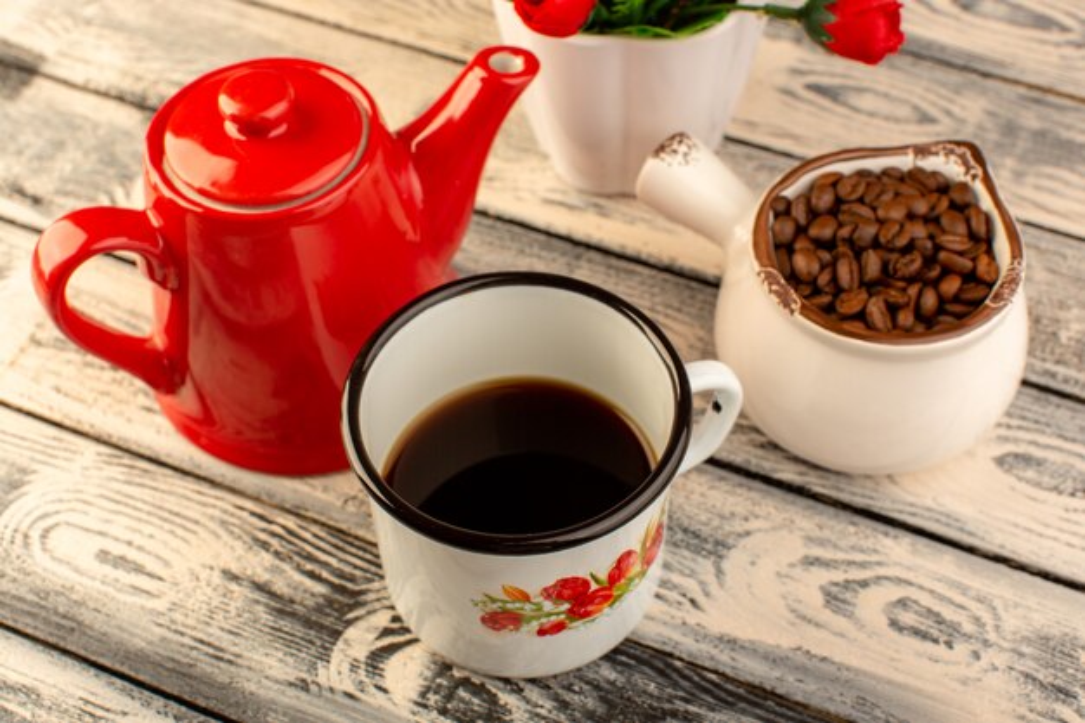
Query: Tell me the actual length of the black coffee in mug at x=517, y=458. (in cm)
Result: Around 7.6 cm
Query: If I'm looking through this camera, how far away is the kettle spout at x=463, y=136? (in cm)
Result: Around 58.6 cm
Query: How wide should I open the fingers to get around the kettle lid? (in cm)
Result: Around 5.7 cm
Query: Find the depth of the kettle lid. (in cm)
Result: Around 54.0 cm
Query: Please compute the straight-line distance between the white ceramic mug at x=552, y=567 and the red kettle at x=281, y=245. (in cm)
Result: Around 12.0 cm
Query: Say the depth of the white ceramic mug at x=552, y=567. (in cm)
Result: Around 51.0 cm
